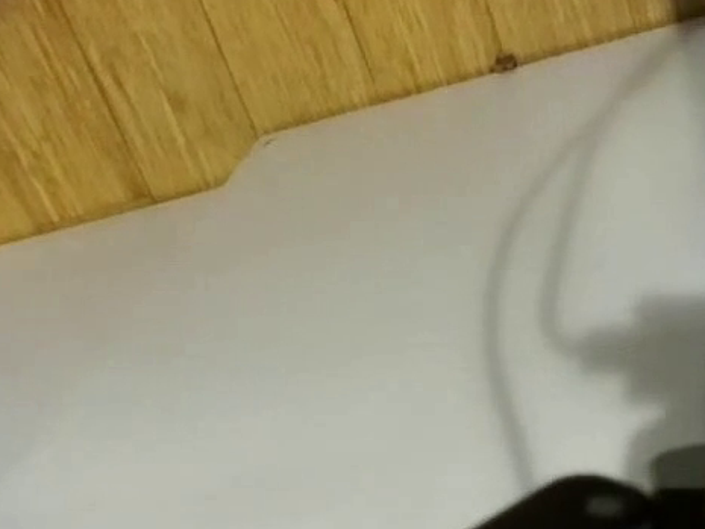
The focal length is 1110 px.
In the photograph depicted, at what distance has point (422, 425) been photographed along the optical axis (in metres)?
0.583

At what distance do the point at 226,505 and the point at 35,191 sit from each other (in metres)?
0.776

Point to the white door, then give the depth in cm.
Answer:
(300, 367), 70.8 cm

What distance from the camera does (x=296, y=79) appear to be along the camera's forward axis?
1.185m

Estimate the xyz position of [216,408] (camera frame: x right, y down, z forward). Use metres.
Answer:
(-0.081, 0.089, 0.704)

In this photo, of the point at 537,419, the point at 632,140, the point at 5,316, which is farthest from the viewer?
the point at 5,316

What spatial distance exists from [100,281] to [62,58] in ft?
0.898

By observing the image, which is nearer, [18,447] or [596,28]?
[18,447]

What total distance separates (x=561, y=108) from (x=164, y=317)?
1.261ft

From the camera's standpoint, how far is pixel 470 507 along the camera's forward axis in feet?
1.639

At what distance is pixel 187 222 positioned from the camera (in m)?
1.174

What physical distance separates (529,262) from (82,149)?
2.257 ft

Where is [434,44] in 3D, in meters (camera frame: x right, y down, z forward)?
(0.085, -0.223, 1.143)

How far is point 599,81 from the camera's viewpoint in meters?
1.000

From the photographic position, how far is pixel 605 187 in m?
0.776

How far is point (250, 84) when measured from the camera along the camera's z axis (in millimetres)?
1195

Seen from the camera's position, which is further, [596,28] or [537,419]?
[596,28]

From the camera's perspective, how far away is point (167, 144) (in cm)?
124.2
